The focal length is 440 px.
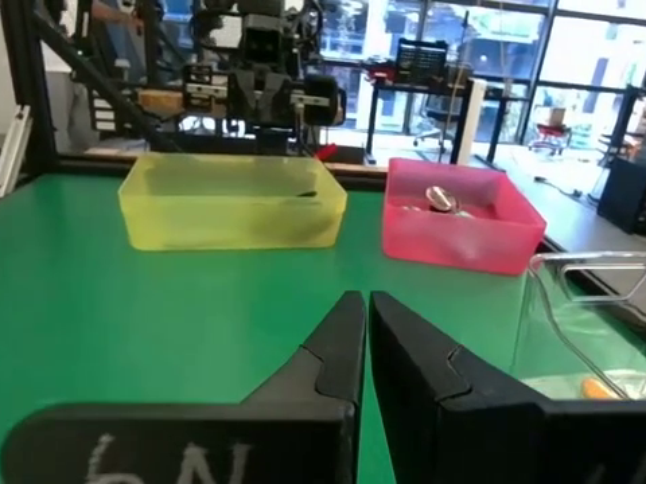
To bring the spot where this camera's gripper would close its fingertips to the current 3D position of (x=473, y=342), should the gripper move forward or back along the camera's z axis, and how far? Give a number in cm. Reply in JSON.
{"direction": "forward", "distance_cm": 27.4}

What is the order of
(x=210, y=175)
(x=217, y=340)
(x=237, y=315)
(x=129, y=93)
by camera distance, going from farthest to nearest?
(x=129, y=93), (x=210, y=175), (x=237, y=315), (x=217, y=340)

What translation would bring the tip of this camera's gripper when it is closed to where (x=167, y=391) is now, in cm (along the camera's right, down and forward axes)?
(-12.0, 8.6, 19.4)

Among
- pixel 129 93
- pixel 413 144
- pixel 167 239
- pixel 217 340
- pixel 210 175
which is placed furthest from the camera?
pixel 413 144

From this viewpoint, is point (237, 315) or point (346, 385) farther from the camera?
point (237, 315)

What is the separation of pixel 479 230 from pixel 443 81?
3711 millimetres

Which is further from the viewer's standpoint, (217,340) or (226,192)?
(226,192)

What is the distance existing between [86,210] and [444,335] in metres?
0.606

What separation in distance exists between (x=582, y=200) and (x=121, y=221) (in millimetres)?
3958

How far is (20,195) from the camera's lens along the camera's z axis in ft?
2.002

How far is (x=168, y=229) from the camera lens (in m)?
0.476

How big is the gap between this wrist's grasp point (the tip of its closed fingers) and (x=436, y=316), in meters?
0.325

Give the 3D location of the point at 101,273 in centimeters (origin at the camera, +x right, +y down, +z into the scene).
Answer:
(-21.9, 3.1, 43.8)

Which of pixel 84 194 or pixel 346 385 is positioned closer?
pixel 346 385

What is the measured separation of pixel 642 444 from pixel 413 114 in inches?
183.22

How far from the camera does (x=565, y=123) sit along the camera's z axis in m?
4.584

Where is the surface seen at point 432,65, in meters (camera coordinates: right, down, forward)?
(0.955, -1.537, 3.760)

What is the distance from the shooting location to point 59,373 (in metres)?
0.311

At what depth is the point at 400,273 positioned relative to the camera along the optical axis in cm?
48.8

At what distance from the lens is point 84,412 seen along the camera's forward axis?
3.6 cm

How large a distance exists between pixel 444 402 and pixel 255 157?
23.68 inches

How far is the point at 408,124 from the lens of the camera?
4.436 m

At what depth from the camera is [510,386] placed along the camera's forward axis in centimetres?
6.3

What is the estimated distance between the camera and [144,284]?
426 mm

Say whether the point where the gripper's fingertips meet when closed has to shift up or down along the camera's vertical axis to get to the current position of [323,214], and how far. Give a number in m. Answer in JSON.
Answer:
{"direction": "up", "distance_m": 0.050}

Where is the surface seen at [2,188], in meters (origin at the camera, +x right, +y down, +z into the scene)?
(-0.439, -0.073, 0.603)

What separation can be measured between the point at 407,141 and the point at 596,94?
6.625ft
